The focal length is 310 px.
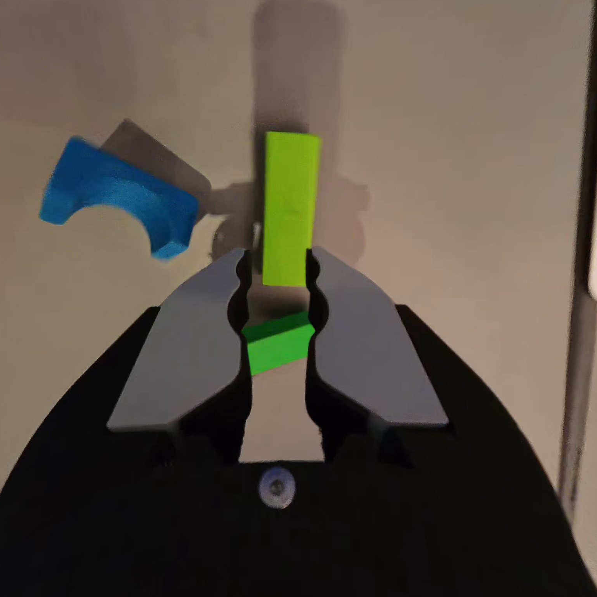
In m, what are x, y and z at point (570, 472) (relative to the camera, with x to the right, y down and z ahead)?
(0.269, 0.169, 0.344)

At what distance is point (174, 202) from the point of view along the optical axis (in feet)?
0.53

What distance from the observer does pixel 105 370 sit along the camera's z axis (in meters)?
0.07

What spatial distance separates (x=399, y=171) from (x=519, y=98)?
8.4 cm

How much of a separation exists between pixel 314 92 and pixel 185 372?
0.564 ft

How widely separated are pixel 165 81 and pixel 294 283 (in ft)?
0.44

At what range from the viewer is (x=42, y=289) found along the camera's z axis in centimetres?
19.4

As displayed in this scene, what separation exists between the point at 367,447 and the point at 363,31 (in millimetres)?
205

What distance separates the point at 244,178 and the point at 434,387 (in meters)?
0.16

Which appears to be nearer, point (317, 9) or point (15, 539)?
point (15, 539)

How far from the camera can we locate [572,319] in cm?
26.7

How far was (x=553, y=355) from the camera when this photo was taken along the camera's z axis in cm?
28.0

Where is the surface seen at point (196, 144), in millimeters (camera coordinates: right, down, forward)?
(-61, -92, 173)

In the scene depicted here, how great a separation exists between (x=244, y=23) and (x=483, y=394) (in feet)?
0.65

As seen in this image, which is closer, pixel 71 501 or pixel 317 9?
pixel 71 501

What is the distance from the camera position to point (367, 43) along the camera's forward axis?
0.541 ft

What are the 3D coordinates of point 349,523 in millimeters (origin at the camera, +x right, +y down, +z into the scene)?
(7, 33, 50)

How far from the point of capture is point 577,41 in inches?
7.13

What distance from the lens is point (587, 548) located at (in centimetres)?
40.1

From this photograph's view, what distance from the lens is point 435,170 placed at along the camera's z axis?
0.20 m

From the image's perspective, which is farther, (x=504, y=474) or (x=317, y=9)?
(x=317, y=9)
